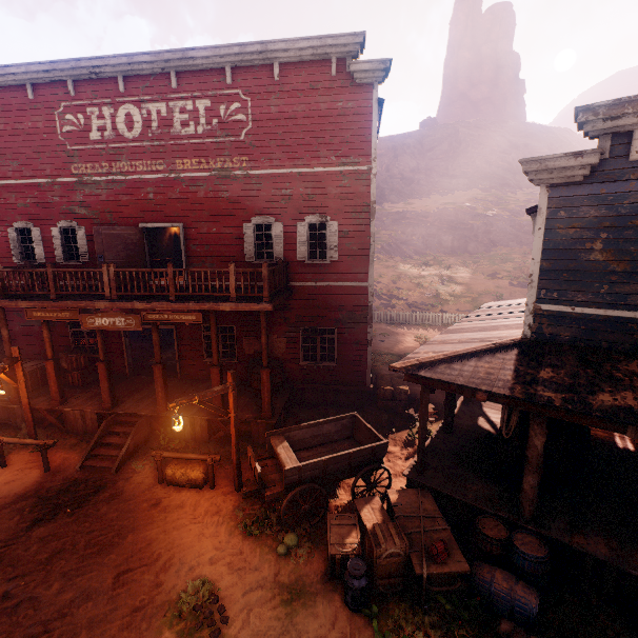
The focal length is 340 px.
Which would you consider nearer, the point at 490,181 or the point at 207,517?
the point at 207,517

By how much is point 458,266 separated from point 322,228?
27.8m

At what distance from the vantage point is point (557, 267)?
23.9 ft

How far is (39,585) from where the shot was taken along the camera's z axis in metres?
6.59

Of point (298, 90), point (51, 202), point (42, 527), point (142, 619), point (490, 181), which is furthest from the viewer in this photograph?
point (490, 181)

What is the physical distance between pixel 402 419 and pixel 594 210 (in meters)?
8.69

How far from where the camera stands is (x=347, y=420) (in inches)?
386

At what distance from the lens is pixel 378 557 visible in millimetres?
6238

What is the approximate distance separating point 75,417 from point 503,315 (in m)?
15.1

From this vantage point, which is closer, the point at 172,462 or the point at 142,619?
the point at 142,619

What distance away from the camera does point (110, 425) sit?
435 inches

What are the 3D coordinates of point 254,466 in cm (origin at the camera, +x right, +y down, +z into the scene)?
(-149, 339, 776)

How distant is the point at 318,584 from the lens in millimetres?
6620

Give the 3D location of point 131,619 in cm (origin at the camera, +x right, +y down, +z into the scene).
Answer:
(-334, 533, 601)

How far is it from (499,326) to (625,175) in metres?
4.42

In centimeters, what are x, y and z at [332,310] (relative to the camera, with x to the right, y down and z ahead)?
(49, -35, 1274)

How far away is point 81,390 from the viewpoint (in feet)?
42.9

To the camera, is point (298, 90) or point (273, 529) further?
point (298, 90)

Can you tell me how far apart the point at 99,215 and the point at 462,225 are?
44.8 meters

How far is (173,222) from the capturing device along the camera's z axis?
12720 mm

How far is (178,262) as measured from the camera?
17.6 meters

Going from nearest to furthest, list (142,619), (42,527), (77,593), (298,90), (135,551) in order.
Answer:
1. (142,619)
2. (77,593)
3. (135,551)
4. (42,527)
5. (298,90)

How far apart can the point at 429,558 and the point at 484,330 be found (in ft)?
19.3
